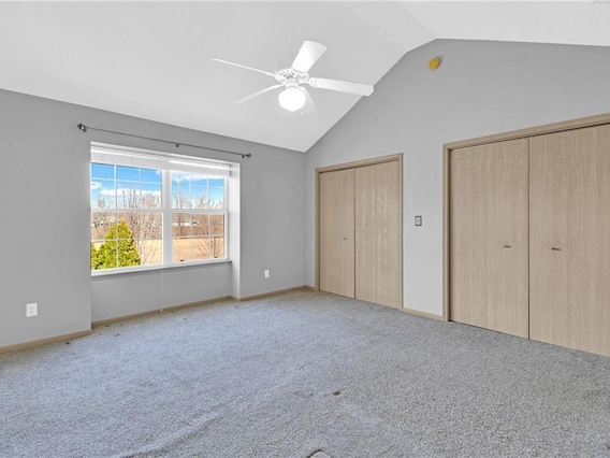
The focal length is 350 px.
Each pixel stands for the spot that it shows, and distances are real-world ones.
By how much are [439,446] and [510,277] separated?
2253 mm

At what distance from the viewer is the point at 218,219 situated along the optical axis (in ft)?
16.4

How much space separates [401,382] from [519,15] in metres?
2.79

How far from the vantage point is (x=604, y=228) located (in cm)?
287

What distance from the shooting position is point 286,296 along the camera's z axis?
516 cm

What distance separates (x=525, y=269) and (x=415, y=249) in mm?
1189

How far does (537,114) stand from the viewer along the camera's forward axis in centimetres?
319

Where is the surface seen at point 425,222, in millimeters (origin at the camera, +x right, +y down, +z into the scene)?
(1439, -83, 4083)

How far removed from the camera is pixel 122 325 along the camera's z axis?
3824 millimetres

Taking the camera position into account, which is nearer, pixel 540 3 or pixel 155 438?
pixel 155 438

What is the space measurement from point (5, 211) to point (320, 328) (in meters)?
3.13

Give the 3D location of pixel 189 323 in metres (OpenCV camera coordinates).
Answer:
(-1.29, 1.05, 3.88)

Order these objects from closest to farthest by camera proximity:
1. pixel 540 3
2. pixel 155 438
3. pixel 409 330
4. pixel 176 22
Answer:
1. pixel 155 438
2. pixel 540 3
3. pixel 176 22
4. pixel 409 330

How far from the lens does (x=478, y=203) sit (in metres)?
3.66

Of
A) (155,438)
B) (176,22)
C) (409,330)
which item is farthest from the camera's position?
(409,330)

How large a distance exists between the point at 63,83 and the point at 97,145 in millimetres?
685

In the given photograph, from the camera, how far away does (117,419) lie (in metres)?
2.04

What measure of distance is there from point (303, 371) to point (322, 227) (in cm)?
303

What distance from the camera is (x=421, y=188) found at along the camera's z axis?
411 cm

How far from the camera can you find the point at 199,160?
4.56 meters

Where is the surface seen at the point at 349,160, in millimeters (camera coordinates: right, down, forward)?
(642, -975, 4929)

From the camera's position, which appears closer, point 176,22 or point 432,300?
point 176,22
